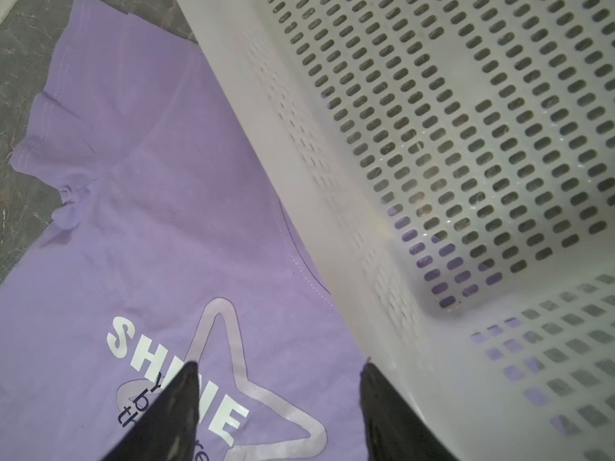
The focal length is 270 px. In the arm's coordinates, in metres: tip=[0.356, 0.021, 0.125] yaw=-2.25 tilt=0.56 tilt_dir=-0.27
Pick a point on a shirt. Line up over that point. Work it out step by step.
Shirt: pixel (141, 230)
Where the gripper would land: (314, 298)
Offset right in the image ≈ -0.153 m
Offset up in the image ≈ 0.049 m
Image right, in the arm's axes = (cos(yaw), sin(yaw)) = (cos(-2.25), sin(-2.25)) = (-0.628, -0.778)
Image up, in the arm's axes = (-sin(yaw), cos(yaw)) = (0.778, -0.628)
Move = offset right * image right + offset up * image up = -0.153 * (-0.628, -0.778) + 0.049 * (0.778, -0.628) = (0.134, 0.088) m
Goal = tip + move = (0.356, 0.021) + (0.134, 0.088) = (0.490, 0.109) m
Distance to move = sqrt(0.134^2 + 0.088^2) = 0.160 m
Lined up before the move (within 0.02 m)? 0.160 >= 0.02, so no
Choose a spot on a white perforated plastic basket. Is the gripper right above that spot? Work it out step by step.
White perforated plastic basket: pixel (496, 147)
Where the gripper would land: (314, 298)
Offset right in the image ≈ 0.120 m
Offset up in the image ≈ 0.098 m
Image right, in the arm's axes = (cos(yaw), sin(yaw)) = (cos(-2.25), sin(-2.25)) = (-0.628, -0.778)
Image up, in the arm's axes = (-sin(yaw), cos(yaw)) = (0.778, -0.628)
Move = offset right * image right + offset up * image up = 0.120 * (-0.628, -0.778) + 0.098 * (0.778, -0.628) = (0.001, -0.155) m
Goal = tip + move = (0.356, 0.021) + (0.001, -0.155) = (0.357, -0.134) m
Distance to move = sqrt(0.001^2 + (-0.155)^2) = 0.155 m
Lined up (within 0.02 m)? 0.155 >= 0.02, so no
